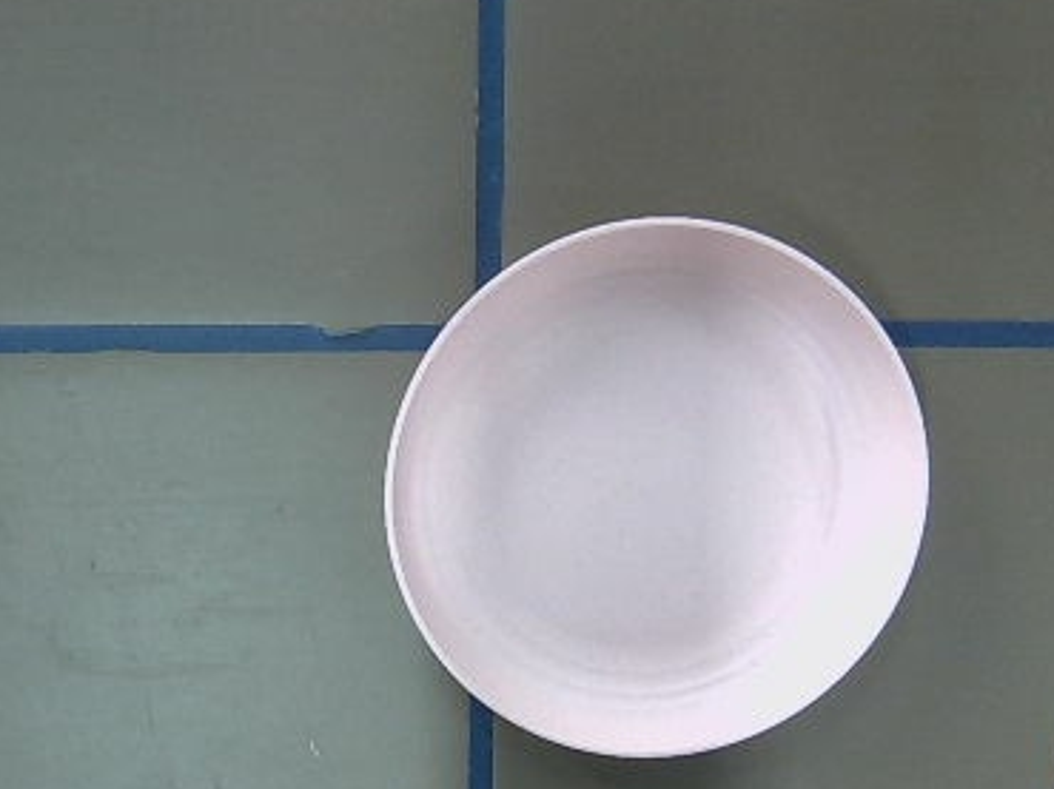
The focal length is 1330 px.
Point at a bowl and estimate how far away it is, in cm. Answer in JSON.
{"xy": [656, 454], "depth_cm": 50.0}
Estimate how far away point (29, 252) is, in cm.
48.7
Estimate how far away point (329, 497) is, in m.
0.51
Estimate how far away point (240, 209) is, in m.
0.48
